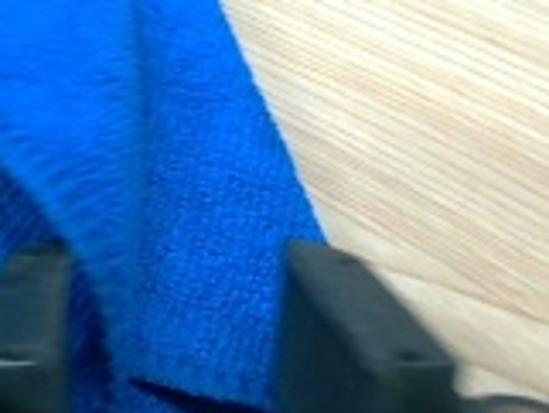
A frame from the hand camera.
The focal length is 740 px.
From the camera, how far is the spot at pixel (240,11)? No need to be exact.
19 centimetres
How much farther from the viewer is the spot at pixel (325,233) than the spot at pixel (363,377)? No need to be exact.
7 centimetres
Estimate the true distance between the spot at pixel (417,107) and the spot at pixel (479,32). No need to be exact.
3 centimetres
